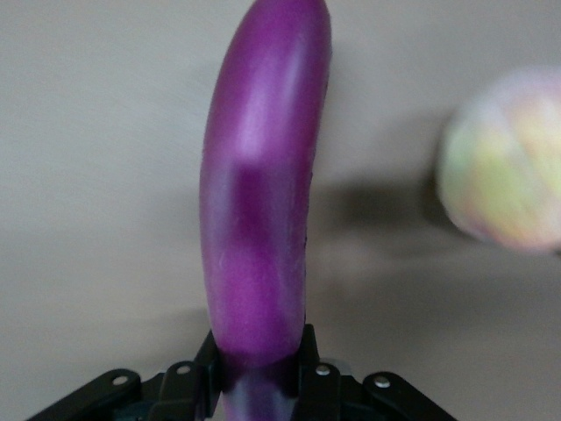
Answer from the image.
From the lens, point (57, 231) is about 0.19 m away.
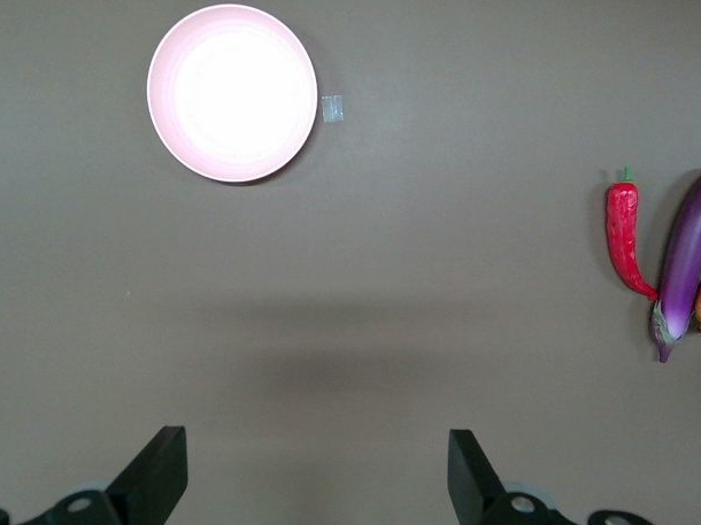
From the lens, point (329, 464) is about 0.60 m away.
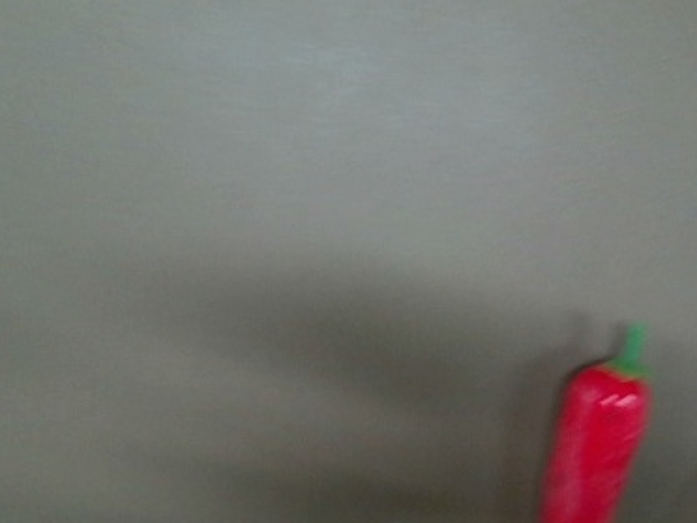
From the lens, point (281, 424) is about 0.30 m away.
